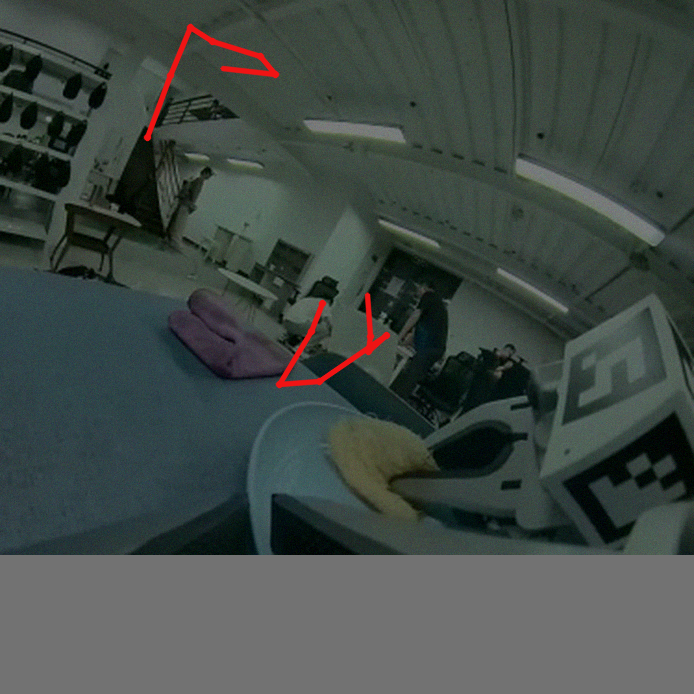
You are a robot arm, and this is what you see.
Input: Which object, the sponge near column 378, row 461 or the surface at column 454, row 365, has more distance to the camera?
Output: surface at column 454, row 365
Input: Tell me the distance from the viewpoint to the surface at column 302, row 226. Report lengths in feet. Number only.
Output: 14.5
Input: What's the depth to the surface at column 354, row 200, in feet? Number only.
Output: 14.5
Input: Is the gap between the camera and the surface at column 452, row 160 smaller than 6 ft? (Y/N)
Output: N
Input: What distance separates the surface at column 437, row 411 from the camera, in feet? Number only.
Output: 10.0
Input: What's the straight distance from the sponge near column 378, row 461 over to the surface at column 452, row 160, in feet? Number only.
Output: 10.8
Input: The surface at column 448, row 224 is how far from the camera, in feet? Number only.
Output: 14.4
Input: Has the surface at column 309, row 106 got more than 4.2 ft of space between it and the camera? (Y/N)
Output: Y
